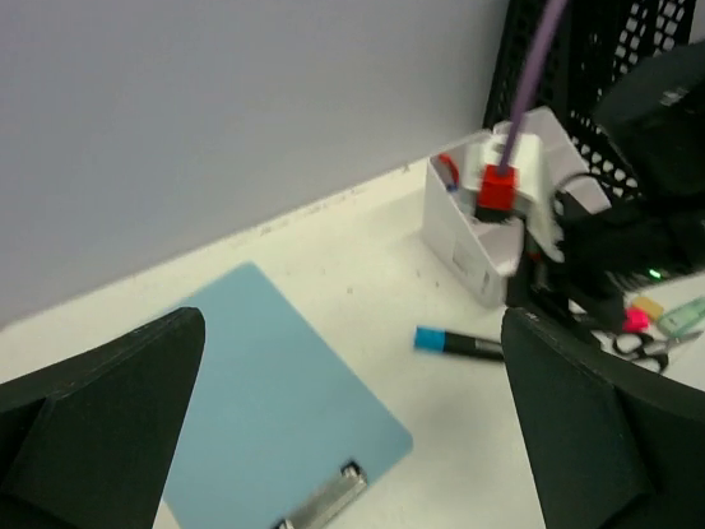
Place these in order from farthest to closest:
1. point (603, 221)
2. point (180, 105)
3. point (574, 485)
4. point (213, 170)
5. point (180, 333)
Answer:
point (213, 170), point (180, 105), point (603, 221), point (180, 333), point (574, 485)

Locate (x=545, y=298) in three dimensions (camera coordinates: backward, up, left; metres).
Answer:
(-0.304, -0.021, -0.120)

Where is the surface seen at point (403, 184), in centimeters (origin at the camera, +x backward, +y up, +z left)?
(-73.2, 11.8, -7.6)

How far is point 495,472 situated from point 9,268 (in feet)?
1.794

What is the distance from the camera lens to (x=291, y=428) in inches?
20.01

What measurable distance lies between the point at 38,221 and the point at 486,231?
479 mm

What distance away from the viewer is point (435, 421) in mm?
509

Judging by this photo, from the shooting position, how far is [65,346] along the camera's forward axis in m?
0.574

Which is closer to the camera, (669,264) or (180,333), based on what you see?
(180,333)

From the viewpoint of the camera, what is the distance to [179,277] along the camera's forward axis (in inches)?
24.90

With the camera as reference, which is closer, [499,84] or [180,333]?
[180,333]

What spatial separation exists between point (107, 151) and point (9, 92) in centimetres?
9.6

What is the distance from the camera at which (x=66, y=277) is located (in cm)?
58.9

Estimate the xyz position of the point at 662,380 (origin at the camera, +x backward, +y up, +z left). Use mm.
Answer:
(-85, -21, -55)

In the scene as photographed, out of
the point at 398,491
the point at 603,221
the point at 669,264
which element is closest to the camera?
the point at 669,264

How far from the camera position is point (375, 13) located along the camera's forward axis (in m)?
0.547

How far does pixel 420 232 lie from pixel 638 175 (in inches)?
16.91

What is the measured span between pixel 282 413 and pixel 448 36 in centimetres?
49.4

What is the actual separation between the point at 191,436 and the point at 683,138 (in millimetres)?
484

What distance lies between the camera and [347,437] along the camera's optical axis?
50.1 centimetres

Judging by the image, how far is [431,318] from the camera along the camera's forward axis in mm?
587

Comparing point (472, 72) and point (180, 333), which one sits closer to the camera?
point (180, 333)

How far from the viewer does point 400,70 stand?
62.3cm
